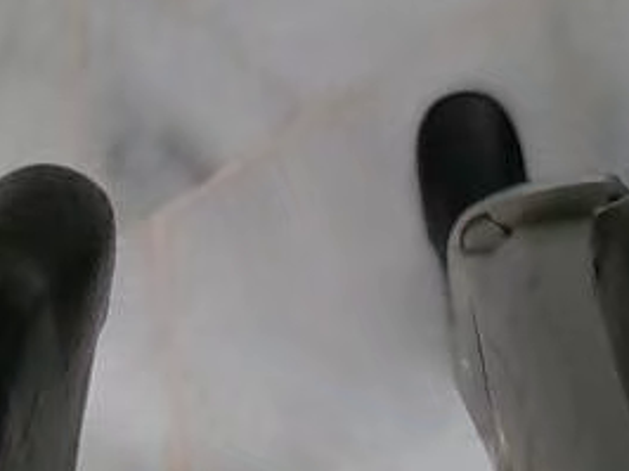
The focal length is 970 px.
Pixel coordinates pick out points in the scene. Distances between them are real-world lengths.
As the crow flies, the point at (223, 372) to the point at (490, 181) is 22.0 centimeters.
In this image, the depth of the point at (552, 128) is roughly 63.3 centimeters.
The depth of the point at (339, 24) is 63.5 centimeters.
The point at (370, 431) appears at a camera distance of 65.7 centimeters.
The range from the camera to the point at (131, 8) is 64.5 centimeters.
